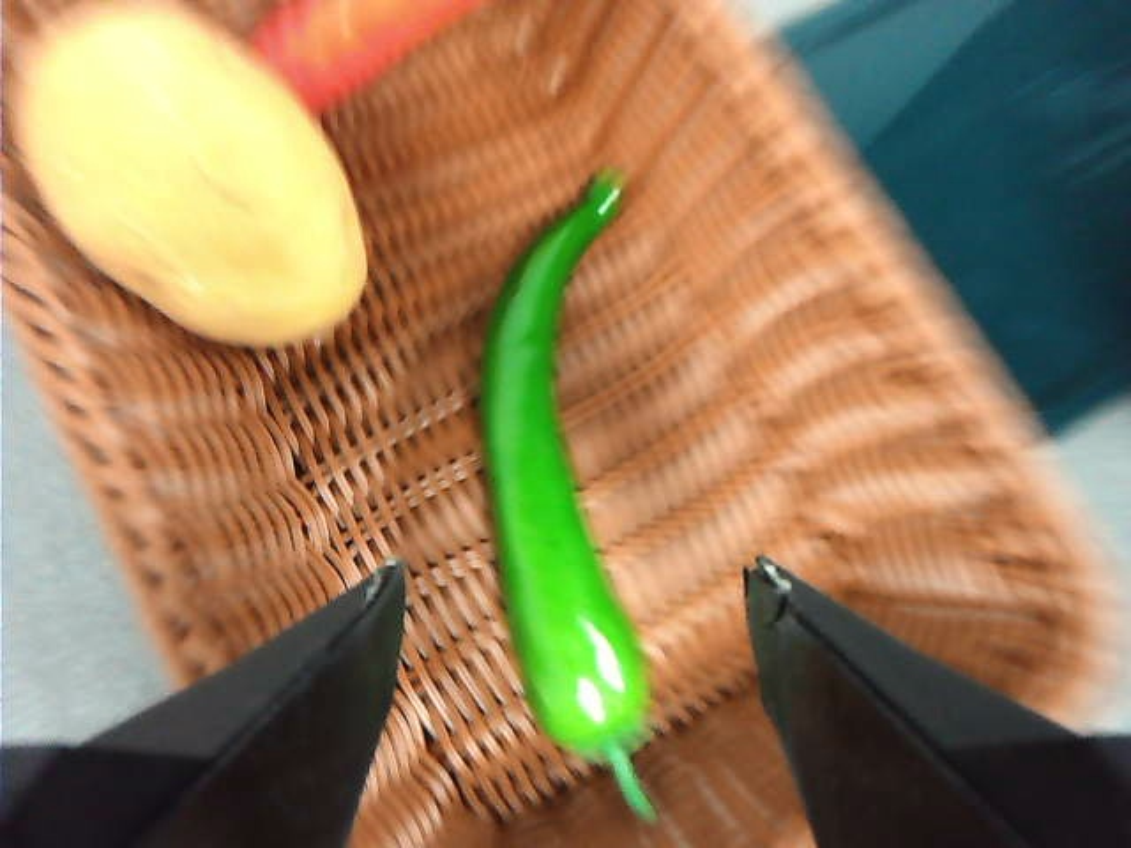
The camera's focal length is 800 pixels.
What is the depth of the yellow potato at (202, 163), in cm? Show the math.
Real size ≈ 6.5 cm
Edges: (107, 275), (276, 77)
Size in the image = √((276 - 107)² + (275 - 77)²) = 260 px
Depth = focal length × real size / size in the image = 800 × 6.5 / 260 = 20.0 cm
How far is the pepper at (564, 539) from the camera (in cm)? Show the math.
Real size ≈ 15.2 cm
Edges: (547, 226), (576, 755)
Size in the image = √((576 - 547)² + (755 - 226)²) = 530 px
Depth = focal length × real size / size in the image = 800 × 15.2 / 530 = 22.9 cm
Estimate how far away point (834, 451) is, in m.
0.23
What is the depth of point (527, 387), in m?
0.23
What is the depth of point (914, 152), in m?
0.28
